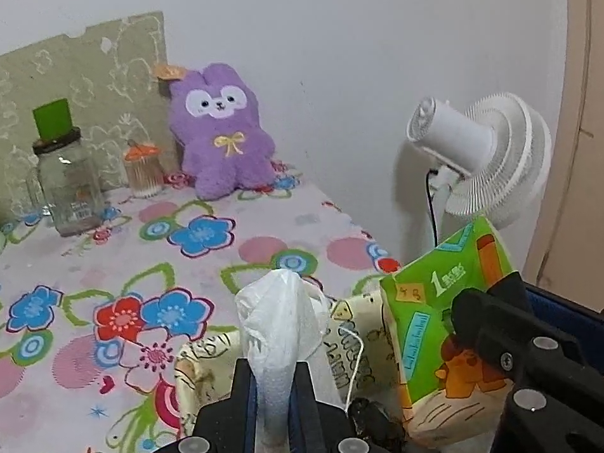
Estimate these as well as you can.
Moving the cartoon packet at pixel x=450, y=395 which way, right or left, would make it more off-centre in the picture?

right

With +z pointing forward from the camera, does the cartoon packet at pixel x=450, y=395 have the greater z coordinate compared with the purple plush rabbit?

no

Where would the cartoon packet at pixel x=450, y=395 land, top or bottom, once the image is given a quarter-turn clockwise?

bottom

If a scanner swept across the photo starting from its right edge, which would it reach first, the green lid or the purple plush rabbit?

the purple plush rabbit

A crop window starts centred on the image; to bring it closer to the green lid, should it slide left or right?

left

